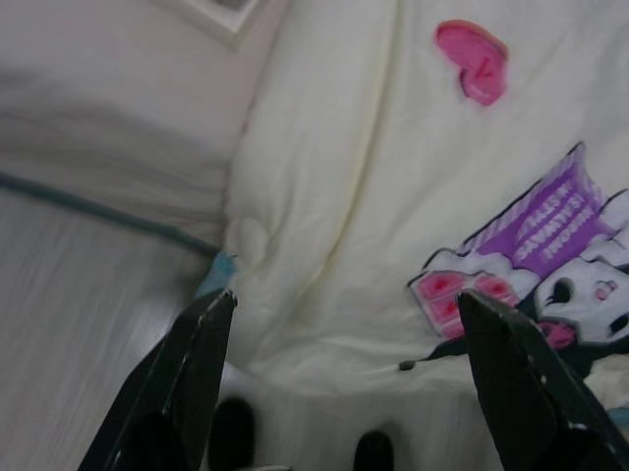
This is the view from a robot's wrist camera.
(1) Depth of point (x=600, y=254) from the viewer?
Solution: 33.1 cm
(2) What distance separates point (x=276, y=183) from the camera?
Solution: 27.5 cm
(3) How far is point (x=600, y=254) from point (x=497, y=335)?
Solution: 30.6 cm
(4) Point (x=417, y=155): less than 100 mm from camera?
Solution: No
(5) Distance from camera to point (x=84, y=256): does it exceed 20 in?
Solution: Yes
